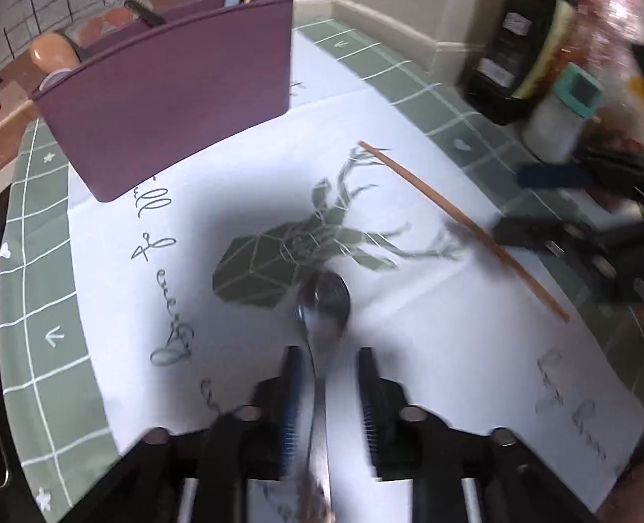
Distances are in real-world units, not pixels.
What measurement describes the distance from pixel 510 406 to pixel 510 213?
0.488 ft

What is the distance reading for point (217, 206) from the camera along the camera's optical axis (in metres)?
0.192

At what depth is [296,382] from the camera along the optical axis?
95 mm

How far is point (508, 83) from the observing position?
0.233 metres

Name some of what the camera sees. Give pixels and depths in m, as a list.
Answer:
- spoon (321, 317): 0.150 m

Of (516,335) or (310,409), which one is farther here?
(516,335)

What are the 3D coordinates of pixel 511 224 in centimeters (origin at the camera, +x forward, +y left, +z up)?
(13.4, -9.7, 2.0)

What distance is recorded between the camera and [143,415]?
0.124 metres

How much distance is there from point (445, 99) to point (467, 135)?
49mm

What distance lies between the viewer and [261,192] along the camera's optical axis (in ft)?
0.655

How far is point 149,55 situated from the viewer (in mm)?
128

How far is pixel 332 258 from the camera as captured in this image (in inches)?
7.04

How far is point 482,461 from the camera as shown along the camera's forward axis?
5.8cm

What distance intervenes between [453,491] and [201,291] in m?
0.155

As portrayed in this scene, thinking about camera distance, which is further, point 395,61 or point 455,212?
point 395,61

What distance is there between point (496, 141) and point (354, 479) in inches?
11.55

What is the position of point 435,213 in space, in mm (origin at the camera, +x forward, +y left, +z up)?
(202, -79, 34)

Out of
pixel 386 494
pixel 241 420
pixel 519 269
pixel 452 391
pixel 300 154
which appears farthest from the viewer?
pixel 300 154
